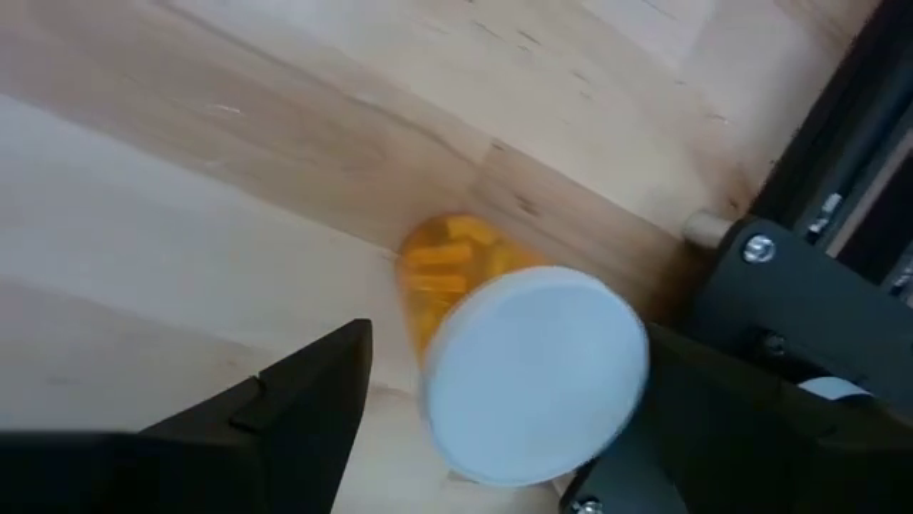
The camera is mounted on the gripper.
Q: Suppose a depth sensor read the white cap at pixel x=535, y=373 as exactly as far away as the orange pill bottle at pixel x=455, y=264, and the reading for the orange pill bottle at pixel x=455, y=264 was accurate. Was the reading for the white cap at pixel x=535, y=373 too high or too low?
A: Too high.
Q: Which is nearer to bumping into the bottom border of the picture: the white cap at pixel x=535, y=373 or the orange pill bottle at pixel x=455, y=264?
A: The white cap.
Q: Of the white cap at pixel x=535, y=373 and the orange pill bottle at pixel x=455, y=264, is the orange pill bottle at pixel x=455, y=264 the one that isn't nearer the camera?
A: Yes.
